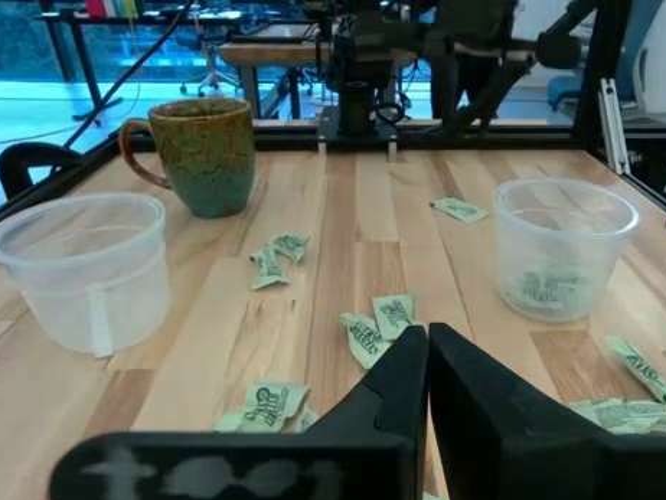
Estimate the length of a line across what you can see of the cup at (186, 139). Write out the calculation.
Real size ≈ 12.1 cm
Edge pixels: (186, 101), (186, 205)
Apparent size = 205 - 101 = 104 px
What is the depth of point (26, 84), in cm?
416.5
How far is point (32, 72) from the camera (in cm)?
407.1
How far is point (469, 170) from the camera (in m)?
0.679
